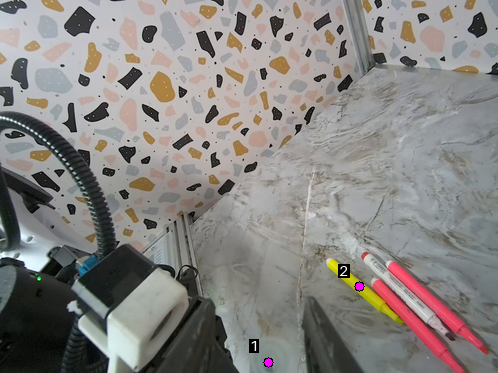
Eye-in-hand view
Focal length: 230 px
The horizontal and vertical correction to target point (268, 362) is 1in to the right and 12in down.
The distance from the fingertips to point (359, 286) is 12in.
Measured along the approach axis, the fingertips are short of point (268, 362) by 5in.
